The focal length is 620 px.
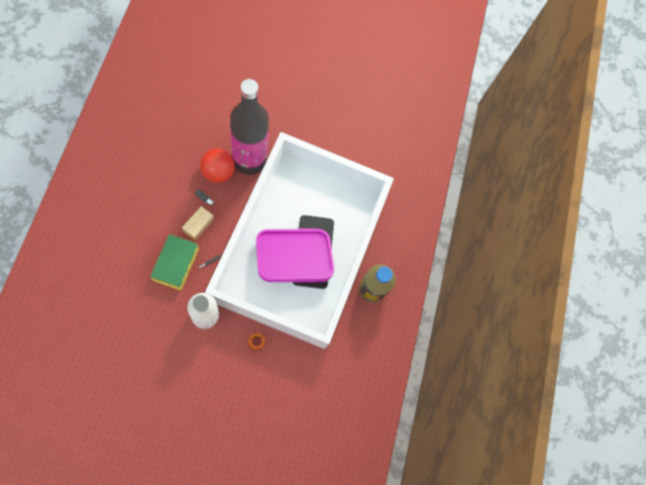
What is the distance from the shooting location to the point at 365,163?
141.2cm

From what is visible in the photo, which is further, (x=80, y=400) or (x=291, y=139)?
(x=291, y=139)

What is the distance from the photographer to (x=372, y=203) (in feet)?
4.530

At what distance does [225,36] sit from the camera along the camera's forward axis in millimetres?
1470

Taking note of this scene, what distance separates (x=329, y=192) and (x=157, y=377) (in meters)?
0.530

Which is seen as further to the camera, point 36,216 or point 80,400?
point 36,216

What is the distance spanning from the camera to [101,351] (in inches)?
48.21

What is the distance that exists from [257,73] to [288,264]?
481 millimetres

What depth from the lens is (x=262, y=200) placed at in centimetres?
135.4

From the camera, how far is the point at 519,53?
185.4cm

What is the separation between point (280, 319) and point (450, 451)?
1.841ft

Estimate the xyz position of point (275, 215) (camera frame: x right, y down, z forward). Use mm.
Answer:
(-104, -58, 1347)

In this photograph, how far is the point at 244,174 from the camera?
53.94 inches

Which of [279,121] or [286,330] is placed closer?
[286,330]

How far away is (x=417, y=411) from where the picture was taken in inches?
72.84

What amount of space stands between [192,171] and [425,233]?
1.744ft

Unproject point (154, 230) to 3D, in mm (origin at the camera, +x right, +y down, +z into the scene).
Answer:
(-355, -24, 1310)
